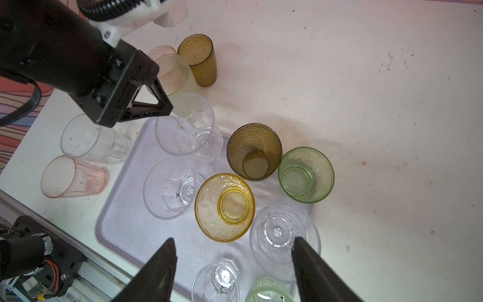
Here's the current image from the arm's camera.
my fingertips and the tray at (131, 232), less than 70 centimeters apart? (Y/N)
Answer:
Y
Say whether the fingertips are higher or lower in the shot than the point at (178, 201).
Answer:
lower
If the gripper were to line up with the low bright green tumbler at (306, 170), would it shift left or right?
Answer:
right
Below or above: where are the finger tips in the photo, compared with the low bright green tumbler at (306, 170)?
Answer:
below
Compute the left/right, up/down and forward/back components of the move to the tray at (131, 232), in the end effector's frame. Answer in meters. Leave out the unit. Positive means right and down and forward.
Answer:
(-0.193, 0.197, 0.170)
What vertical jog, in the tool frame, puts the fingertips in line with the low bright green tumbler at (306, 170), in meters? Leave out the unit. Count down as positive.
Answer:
0.077
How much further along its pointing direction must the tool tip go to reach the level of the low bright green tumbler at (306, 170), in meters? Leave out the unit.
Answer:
0.188
